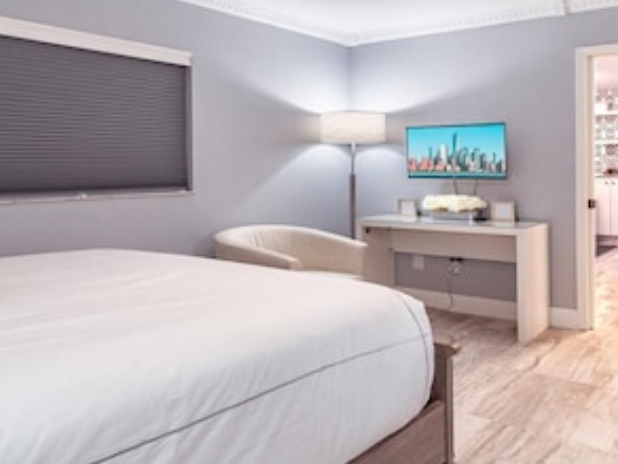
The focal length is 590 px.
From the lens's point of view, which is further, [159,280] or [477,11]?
[477,11]

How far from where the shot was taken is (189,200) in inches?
158

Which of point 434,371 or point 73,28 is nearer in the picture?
point 434,371

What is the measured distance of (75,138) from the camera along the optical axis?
352 cm

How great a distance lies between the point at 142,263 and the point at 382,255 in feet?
8.54

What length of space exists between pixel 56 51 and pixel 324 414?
8.86 feet

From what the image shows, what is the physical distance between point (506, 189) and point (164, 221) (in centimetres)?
246

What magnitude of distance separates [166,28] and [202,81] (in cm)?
40

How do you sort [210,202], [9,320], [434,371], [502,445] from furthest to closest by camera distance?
[210,202] → [502,445] → [434,371] → [9,320]

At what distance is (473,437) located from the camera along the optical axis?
2.64 m

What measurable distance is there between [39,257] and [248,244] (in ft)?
4.50

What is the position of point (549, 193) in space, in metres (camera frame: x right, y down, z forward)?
(1.76, -0.28, 4.15)

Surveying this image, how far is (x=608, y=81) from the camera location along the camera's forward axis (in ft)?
24.6

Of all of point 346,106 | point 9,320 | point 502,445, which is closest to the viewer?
point 9,320

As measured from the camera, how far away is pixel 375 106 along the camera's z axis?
5.02 metres

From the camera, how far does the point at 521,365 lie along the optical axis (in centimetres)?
349

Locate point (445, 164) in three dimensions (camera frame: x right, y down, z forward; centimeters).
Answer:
(109, -54, 459)

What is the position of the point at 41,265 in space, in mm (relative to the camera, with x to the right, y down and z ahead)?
(-1086, 123, 2658)

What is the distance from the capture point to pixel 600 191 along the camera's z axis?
315 inches

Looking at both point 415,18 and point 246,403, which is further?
point 415,18

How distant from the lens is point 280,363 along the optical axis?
152 cm

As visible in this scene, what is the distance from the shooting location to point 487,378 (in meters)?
3.32

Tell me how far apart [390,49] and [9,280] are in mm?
3528
